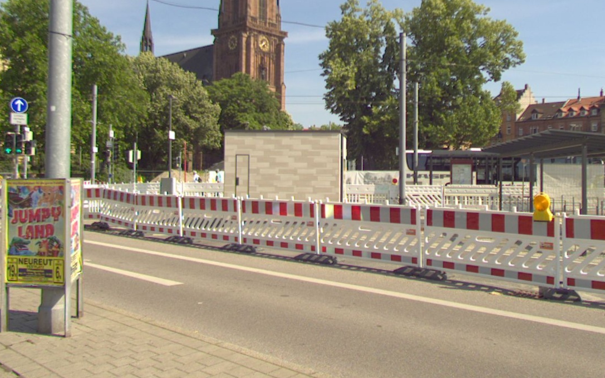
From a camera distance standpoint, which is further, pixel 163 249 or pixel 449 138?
pixel 449 138

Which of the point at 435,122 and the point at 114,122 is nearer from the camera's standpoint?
the point at 435,122

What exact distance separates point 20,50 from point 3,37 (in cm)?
312

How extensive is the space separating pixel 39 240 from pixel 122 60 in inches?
1966

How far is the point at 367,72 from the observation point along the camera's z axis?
195 ft

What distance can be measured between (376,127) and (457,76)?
9475mm

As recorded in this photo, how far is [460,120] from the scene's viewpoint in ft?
177

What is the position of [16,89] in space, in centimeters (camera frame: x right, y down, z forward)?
(-2933, -992, 5797)

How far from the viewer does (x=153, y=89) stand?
69370 mm

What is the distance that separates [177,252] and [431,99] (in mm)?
48752

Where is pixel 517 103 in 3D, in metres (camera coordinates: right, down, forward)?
(22.89, -8.87, 57.77)

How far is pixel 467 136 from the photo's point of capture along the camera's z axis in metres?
54.4

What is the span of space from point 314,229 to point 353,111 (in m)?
40.0

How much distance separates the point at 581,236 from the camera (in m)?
6.95

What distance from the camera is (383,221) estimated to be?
9142mm

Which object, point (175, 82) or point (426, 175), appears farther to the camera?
point (175, 82)

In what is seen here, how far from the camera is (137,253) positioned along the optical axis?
1105 cm

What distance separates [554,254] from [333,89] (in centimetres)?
4997

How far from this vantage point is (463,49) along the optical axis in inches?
2293

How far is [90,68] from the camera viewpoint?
57384 mm

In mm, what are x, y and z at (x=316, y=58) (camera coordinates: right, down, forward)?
(1646, -14348, 62260)

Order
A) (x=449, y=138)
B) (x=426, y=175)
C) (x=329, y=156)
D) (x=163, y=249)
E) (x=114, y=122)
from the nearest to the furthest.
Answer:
1. (x=163, y=249)
2. (x=329, y=156)
3. (x=426, y=175)
4. (x=449, y=138)
5. (x=114, y=122)

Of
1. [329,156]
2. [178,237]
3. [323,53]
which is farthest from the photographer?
[323,53]
